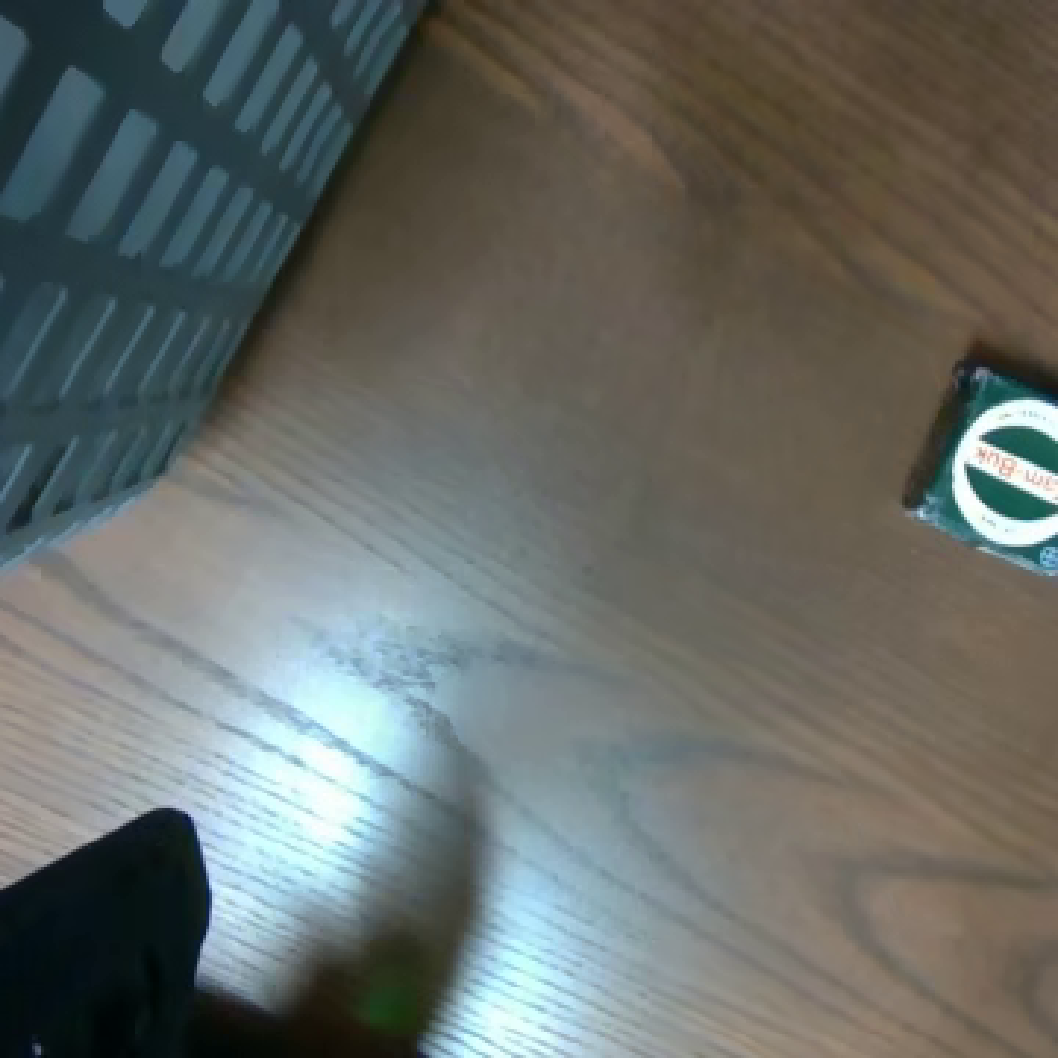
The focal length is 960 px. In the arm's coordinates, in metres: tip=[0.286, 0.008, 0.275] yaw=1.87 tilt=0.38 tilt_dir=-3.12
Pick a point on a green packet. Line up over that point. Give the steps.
Green packet: at (1021, 459)
Where the gripper would land: (577, 550)
Offset right in the picture ≈ 0.167 m
Offset up in the picture ≈ 0.039 m
Picture right, in the arm's axes = (cos(yaw), sin(yaw)) = (cos(1.87), sin(1.87)) = (-0.295, 0.956)
Picture up, in the arm's axes = (-sin(yaw), cos(yaw)) = (-0.956, -0.295)
Move = offset right · picture right + offset up · picture up = 0.167 · (-0.295, 0.956) + 0.039 · (-0.956, -0.295) = (-0.087, 0.148) m
Goal = tip + move = (0.286, 0.008) + (-0.087, 0.148) = (0.199, 0.156) m
Length of the move = √((-0.087)² + 0.148²) = 0.172 m
Lined up already (within 0.02 m)? 0.172 ≥ 0.02, so no
